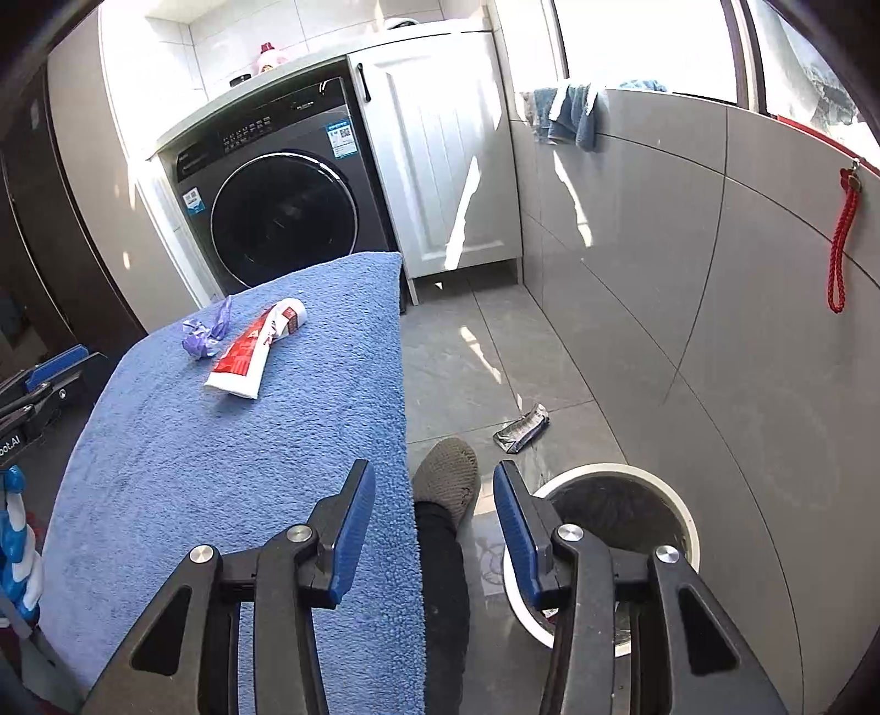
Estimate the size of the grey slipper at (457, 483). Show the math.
True size ≈ 13.2 cm
Endpoints: (423, 460), (477, 496)
Apparent size = sqrt((477 - 423)^2 + (496 - 460)^2) = 65 px
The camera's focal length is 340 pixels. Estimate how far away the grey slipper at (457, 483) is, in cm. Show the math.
Distance = focal length * true size / apparent size = 340 * 13.2 / 65 = 69.0 cm
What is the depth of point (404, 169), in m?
0.834
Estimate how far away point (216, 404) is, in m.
0.303
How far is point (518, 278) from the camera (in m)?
1.168
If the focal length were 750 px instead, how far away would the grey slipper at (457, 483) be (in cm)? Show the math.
Distance = focal length * true size / apparent size = 750 * 13.2 / 65 = 152.3 cm
